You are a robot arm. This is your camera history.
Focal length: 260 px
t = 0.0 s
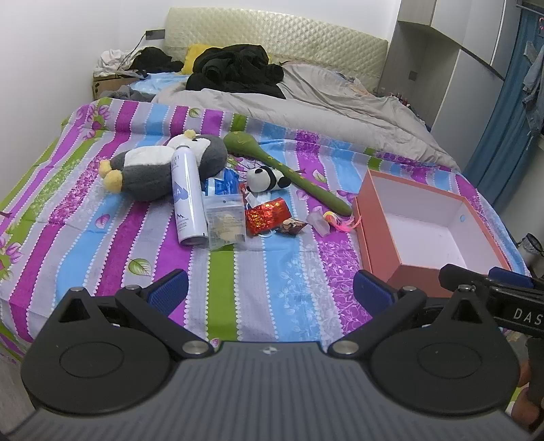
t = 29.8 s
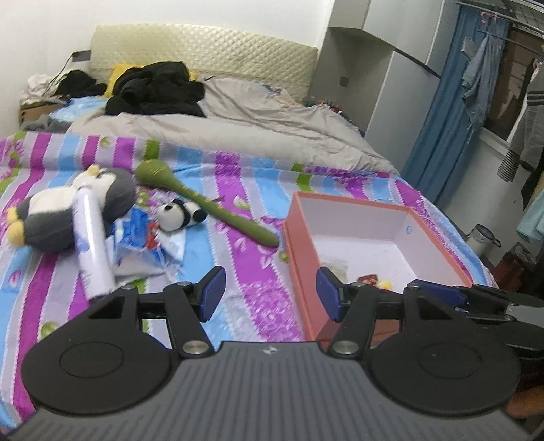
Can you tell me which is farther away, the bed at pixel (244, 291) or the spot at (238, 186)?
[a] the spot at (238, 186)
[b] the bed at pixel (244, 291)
[a] the spot at (238, 186)

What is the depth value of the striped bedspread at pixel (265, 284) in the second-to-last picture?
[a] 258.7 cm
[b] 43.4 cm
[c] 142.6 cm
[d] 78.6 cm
[b] 43.4 cm

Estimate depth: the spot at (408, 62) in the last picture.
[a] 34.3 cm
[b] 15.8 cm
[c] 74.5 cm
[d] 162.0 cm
[d] 162.0 cm

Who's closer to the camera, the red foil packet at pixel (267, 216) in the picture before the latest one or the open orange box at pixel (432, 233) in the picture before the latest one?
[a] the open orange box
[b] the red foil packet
[b] the red foil packet

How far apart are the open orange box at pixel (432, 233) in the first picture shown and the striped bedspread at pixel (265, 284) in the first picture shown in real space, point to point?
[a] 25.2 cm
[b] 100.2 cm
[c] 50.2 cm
[c] 50.2 cm

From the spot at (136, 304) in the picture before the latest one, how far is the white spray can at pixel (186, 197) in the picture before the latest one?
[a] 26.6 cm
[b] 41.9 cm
[b] 41.9 cm

